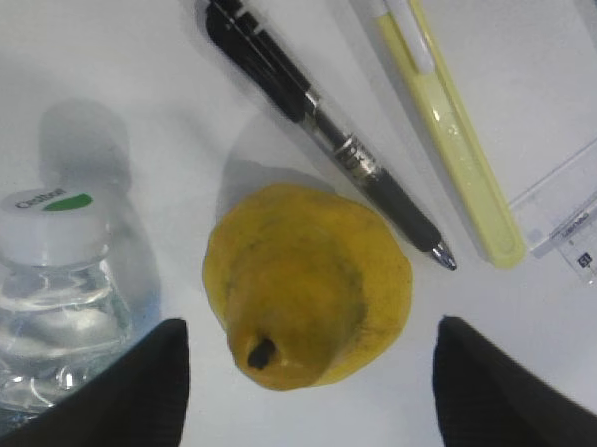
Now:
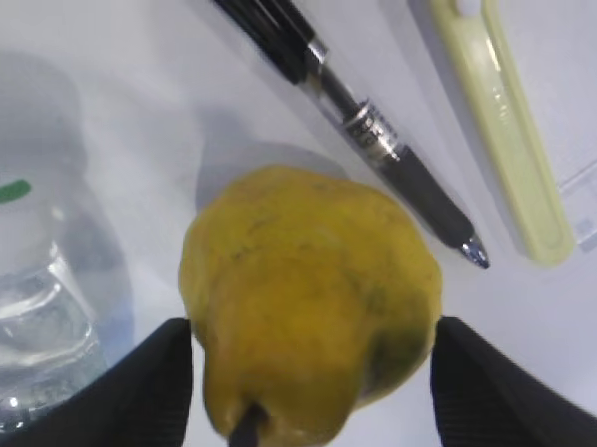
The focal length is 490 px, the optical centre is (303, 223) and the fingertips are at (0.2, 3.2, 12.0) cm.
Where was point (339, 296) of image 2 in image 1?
[328, 272]
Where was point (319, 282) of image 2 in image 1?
[313, 262]
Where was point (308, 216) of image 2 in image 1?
[305, 217]
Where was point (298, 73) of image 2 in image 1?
[298, 114]
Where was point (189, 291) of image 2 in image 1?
[213, 275]
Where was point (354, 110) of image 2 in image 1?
[341, 141]
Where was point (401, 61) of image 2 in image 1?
[378, 106]
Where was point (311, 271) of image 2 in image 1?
[307, 255]
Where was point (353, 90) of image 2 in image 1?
[341, 126]
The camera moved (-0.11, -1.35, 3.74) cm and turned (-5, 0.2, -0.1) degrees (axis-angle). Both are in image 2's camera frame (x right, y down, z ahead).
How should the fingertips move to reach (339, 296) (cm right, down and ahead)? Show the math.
Same point in image 1: (328, 272)
Lens distortion: small
With the camera's turn undone = (328, 272) rotated by (5, -0.2, 0.1) degrees = (326, 229)
Disparity in y = 229 − 296 = -67 px
Pixels from centre = 229 − 223 = 6 px
Depth = (focal length × move down − pixels from centre × move ahead) / disparity = (490 × (-1.35) − 6 × 3.74) / (-67) = (-661.5 − 22.44) / (-67) = -683.94 / (-67) = 10.2 cm
Right of the camera = (x − centre x) × depth / focal length = (339 − 303) × 10.2 / 490 = 0.7 cm
Down from the camera = (y − centre y) × depth / focal length = (296 − 223) × 10.2 / 490 = 1.5 cm
Offset = (right, down, depth) − fingertips = (0.7, 1.5, 10.2) − (0.2, 3.2, 12.0) = (0.5, -1.7, -1.8) cm
Between the fingers? no
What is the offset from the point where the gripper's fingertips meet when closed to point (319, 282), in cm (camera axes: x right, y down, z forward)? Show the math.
Same point in image 1: (313, 262)
Lens distortion: small
With the camera's turn undone = (313, 262) rotated by (5, -0.2, 0.1) degrees = (311, 219)
Disparity in y = 219 − 282 = -63 px
Pixels from centre = 219 − 223 = -4 px
Depth = (focal length × move down − pixels from centre × move ahead) / disparity = (490 × (-1.35) − (-4) × 3.74) / (-63) = (-661.5 − (-14.96)) / (-63) = -646.54 / (-63) = 10.3 cm
Right of the camera = (x − centre x) × depth / focal length = (319 − 303) × 10.3 / 490 = 0.3 cm
Down from the camera = (y − centre y) × depth / focal length = (282 − 223) × 10.3 / 490 = 1.2 cm
Offset = (right, down, depth) − fingertips = (0.3, 1.2, 10.3) − (0.2, 3.2, 12.0) = (0.1, -2.0, -1.7) cm
Between the fingers? no
